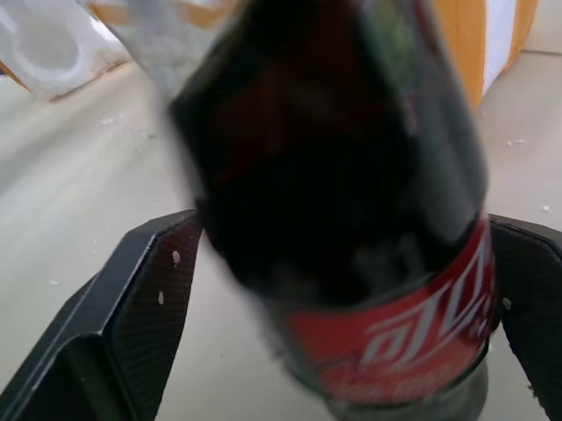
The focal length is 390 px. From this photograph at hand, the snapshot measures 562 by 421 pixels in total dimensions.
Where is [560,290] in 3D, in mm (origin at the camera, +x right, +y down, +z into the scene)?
(47, 13, 64)

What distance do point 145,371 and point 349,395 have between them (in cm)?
3.7

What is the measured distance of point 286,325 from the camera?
7.0 cm

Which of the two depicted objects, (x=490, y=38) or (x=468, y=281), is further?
(x=490, y=38)

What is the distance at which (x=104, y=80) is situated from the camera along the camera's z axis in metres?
0.446

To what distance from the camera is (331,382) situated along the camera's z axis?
7.1 centimetres

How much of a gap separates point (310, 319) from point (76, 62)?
0.460 metres

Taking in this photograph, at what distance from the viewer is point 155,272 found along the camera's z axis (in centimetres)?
7.0

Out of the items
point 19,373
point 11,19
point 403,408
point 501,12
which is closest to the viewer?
point 19,373

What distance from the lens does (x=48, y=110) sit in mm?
445

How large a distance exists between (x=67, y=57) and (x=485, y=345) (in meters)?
0.477

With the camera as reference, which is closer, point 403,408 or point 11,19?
point 403,408

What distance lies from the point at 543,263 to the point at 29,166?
1.357 feet

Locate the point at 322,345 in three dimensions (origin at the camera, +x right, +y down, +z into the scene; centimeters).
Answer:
(0.7, 2.3, 6.7)

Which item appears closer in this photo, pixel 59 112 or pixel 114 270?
pixel 114 270

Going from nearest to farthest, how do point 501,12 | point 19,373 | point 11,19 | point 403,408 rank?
point 19,373
point 403,408
point 501,12
point 11,19

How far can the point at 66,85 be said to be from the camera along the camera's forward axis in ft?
1.404

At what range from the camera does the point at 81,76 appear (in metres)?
0.428

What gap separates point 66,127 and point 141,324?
40.0 centimetres

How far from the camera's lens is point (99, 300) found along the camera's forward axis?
6.1 cm

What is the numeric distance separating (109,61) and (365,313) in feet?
1.534

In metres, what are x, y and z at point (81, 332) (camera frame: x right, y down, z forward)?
(-0.029, 0.018, 0.057)

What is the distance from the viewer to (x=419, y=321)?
2.49 inches
